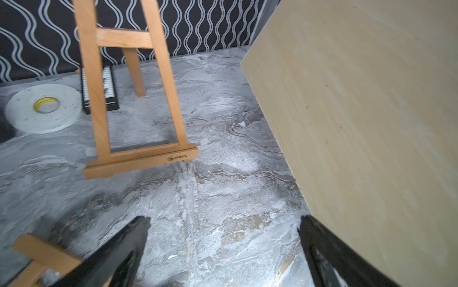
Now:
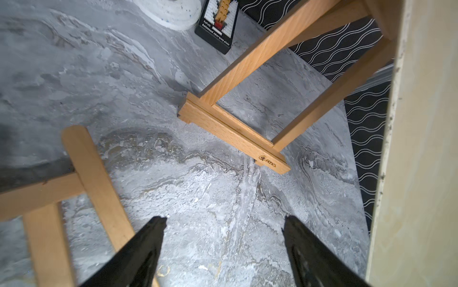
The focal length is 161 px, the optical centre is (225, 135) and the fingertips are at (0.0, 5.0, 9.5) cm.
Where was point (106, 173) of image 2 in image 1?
[62, 248]
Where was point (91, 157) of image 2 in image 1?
[43, 246]
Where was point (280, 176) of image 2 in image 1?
[214, 154]
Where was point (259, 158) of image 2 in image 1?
[169, 160]
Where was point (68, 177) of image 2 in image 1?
[30, 266]
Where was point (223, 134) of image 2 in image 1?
[137, 165]
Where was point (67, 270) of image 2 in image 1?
out of view
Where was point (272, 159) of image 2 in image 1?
[179, 154]
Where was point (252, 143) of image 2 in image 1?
[154, 156]
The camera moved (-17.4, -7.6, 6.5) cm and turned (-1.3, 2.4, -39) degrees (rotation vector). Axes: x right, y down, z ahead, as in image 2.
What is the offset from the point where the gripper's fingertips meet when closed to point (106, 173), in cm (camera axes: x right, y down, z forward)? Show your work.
Match in image 1: (62, 248)
Lens distortion: small
With the camera's turn undone = (62, 248) rotated by (1.3, -2.4, 39) degrees = (13, 114)
Disparity in x = 13 - 106 = -93 px
Pixels from centre = 13 - 225 = -212 px
Depth = (focal length × move right - pixels from centre × move ahead) / disparity = (161 × (-17.4) - (-212) × 6.5) / (-93) = (-2801.4 - (-1378)) / (-93) = -1423.4 / (-93) = 15.3 cm
Right of the camera ≈ -11.4 cm
Down from the camera ≈ 3.4 cm
From the fingertips = (right, down, depth) - fingertips = (-11.4, 3.4, 15.3) - (0.0, 5.0, 9.5) = (-11.4, -1.6, 5.8) cm
Between the fingers? no
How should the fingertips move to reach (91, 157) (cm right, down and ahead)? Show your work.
Match in image 1: (43, 246)
Lens distortion: small
With the camera's turn undone = (43, 246) rotated by (1.3, -2.4, 39) degrees = (-2, 100)
Disparity in x = -2 - 91 = -93 px
Pixels from centre = -2 - 225 = -227 px
Depth = (focal length × move right - pixels from centre × move ahead) / disparity = (161 × (-17.4) - (-227) × 6.5) / (-93) = (-2801.4 - (-1475.5)) / (-93) = -1325.9 / (-93) = 14.3 cm
Right of the camera ≈ -12.0 cm
Down from the camera ≈ 1.8 cm
From the fingertips = (right, down, depth) - fingertips = (-12.0, 1.8, 14.3) - (0.0, 5.0, 9.5) = (-12.0, -3.2, 4.8) cm
Between the fingers? no
